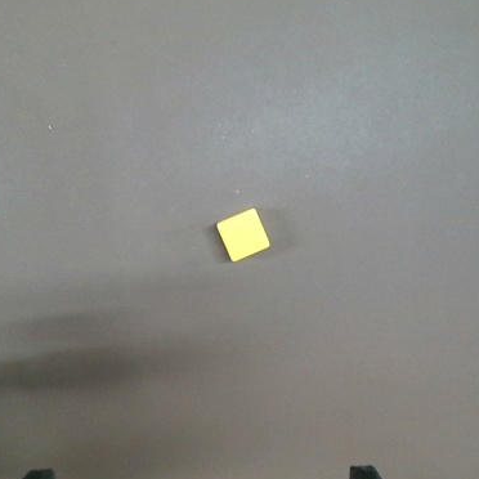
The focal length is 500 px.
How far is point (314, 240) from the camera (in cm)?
64.1
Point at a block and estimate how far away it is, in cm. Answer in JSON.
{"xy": [242, 236], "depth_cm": 60.7}
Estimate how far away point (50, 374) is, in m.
0.681
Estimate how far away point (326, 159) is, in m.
0.620
